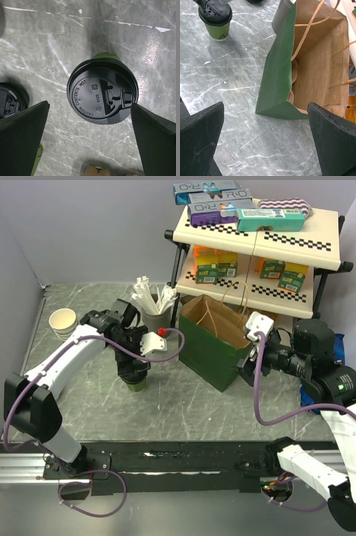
**Of the takeout coffee at pixel (x=103, y=91) and point (x=3, y=57), which one is farther from the camera?**
Point (x=3, y=57).

**Of point (x=55, y=138) and the loose black lid at pixel (x=3, y=101), which one is farther from the camera?**
Point (x=55, y=138).

**Of point (x=58, y=156) and point (x=22, y=65), which one is farther from the camera?**
Point (x=58, y=156).

